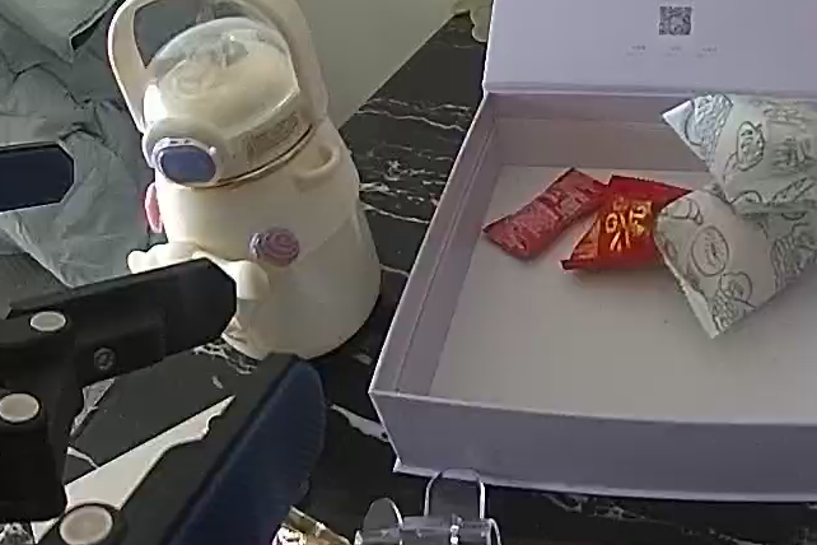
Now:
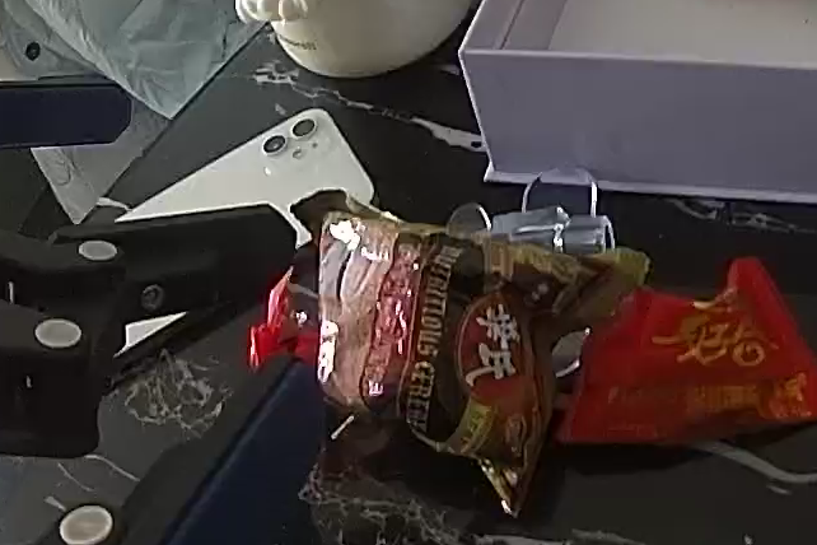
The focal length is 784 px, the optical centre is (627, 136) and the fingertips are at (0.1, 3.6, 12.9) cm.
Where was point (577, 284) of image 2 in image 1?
out of view
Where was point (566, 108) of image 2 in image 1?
[458, 431]
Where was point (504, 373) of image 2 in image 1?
out of view
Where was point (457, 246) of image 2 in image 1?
out of view
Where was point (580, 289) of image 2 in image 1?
out of view
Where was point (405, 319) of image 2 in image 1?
out of view
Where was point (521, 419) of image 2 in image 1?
out of view
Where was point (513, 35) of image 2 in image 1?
[409, 363]
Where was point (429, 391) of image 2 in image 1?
out of view
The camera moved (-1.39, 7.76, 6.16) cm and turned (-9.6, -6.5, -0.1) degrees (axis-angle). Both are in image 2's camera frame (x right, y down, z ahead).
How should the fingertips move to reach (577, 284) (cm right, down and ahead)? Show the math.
In image 1: out of view, so can't triangulate
Depth by eye ≈ 20.2 cm
Right of the camera = (x − centre x) × depth / focal length = (577 − 627) × 20.2 / 784 = -1.3 cm
Down from the camera = (y − centre y) × depth / focal length = (284 − 136) × 20.2 / 784 = 3.8 cm
From the fingertips = (right, down, depth) − fingertips = (-1.3, 3.8, 20.2) − (0.1, 3.6, 12.9) = (-1.4, 0.2, 7.3) cm
Between the fingers? no
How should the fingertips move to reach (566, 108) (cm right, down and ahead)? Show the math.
In image 1: (458, 431)
Lens distortion: too large to triangulate
Depth by eye ≈ 25.6 cm
Right of the camera = (x − centre x) × depth / focal length = (566 − 627) × 25.6 / 784 = -2.0 cm
Down from the camera = (y − centre y) × depth / focal length = (108 − 136) × 25.6 / 784 = -0.9 cm
From the fingertips = (right, down, depth) − fingertips = (-2.0, -0.9, 25.6) − (0.1, 3.6, 12.9) = (-2.1, -4.5, 12.7) cm
Between the fingers? no
